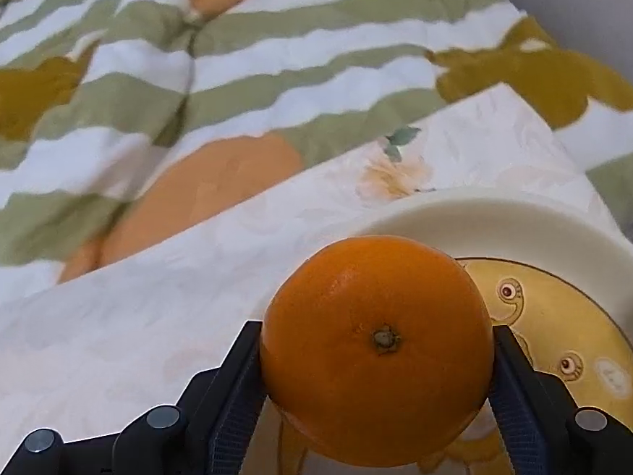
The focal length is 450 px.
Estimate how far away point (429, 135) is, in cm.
22.5
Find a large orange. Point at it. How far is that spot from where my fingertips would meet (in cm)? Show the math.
Where the fingertips would meet: pixel (378, 334), depth ~ 13.1 cm
Large orange: pixel (375, 338), depth ~ 8.7 cm
Forward = object depth - fingertip depth = 8.7 - 13.1 = -4.4 cm
Right of the fingertips ~ 0.0 cm
Down from the fingertips ~ -1.1 cm
Distance = sqrt(forward**2 + right**2 + down**2) = sqrt((-4.4)**2 + 0.0**2 + (-1.1)**2) = 4.5 cm
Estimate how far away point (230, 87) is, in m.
0.481
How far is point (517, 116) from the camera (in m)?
0.229
